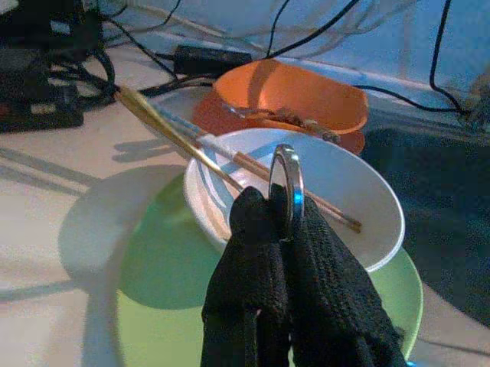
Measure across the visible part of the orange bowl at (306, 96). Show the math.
True size ≈ 18.7 cm
Edges: (223, 75), (367, 112)
Size in the image = √((367 − 223)² + (112 − 75)²) = 149 px
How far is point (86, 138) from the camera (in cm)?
35.8
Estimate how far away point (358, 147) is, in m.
0.40
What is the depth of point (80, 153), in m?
0.34
